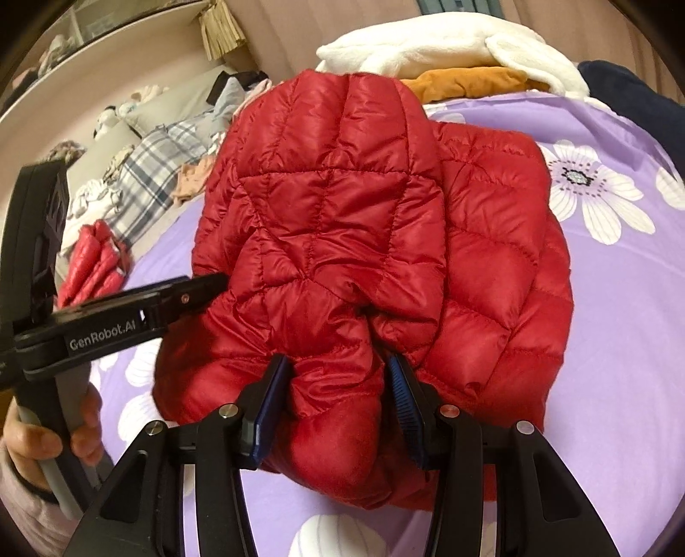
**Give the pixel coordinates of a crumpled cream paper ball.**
No crumpled cream paper ball in this image.

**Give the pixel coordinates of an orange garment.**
(467, 84)

